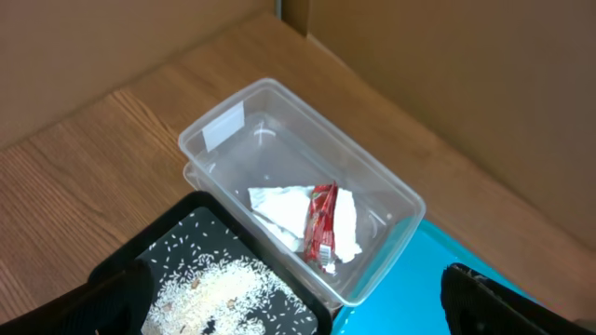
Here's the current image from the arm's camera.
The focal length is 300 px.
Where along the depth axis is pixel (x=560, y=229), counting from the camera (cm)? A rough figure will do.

56cm

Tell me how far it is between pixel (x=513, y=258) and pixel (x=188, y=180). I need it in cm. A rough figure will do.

56cm

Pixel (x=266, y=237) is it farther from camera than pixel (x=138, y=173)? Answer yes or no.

no

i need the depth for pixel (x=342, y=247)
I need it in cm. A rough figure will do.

44cm

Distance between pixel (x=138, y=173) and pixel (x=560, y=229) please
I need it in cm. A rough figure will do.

76cm

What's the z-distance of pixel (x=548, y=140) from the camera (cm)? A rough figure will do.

48cm

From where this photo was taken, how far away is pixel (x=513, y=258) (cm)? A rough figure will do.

52cm

